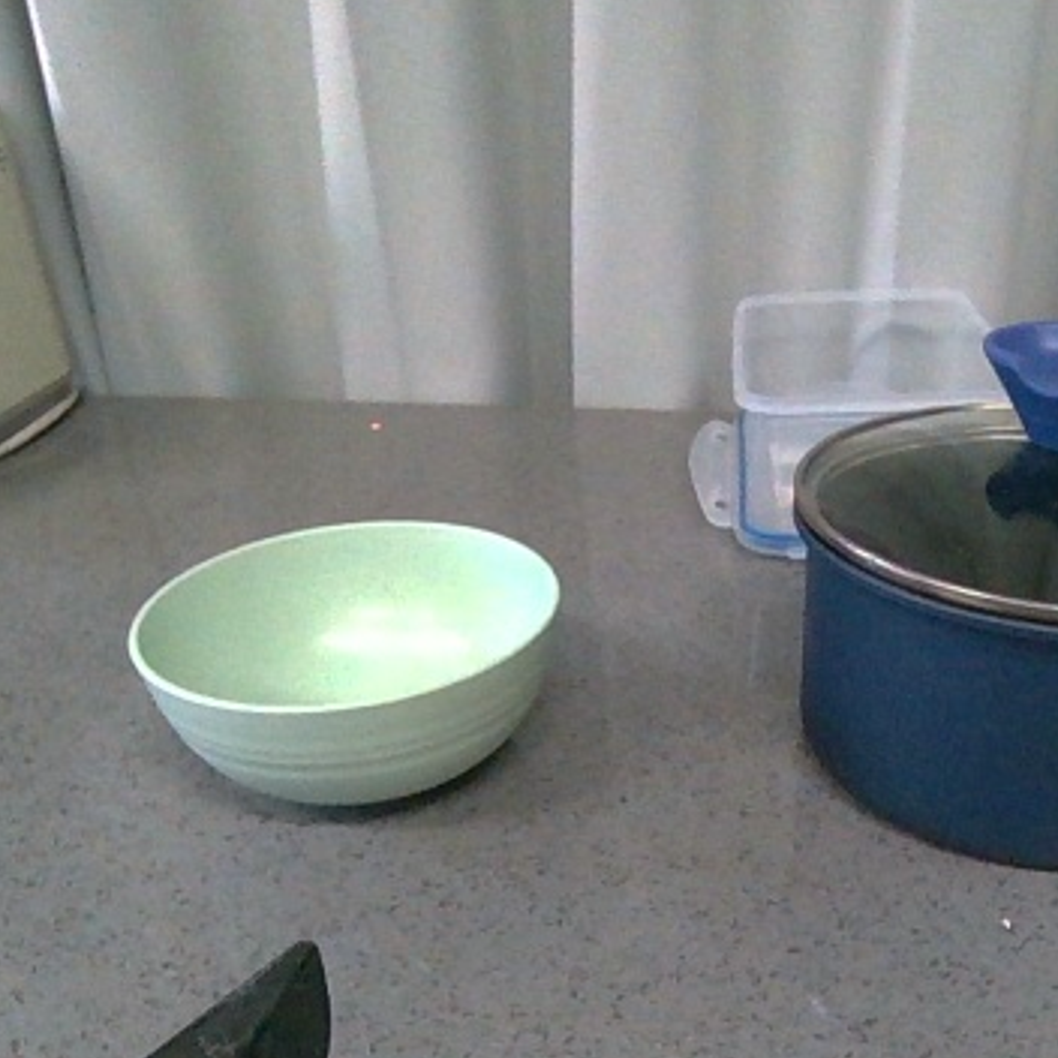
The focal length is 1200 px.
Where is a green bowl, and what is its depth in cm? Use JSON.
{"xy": [347, 662], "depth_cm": 42.7}
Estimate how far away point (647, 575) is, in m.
0.534
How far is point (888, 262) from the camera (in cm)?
67.7
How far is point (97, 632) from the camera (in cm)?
49.4
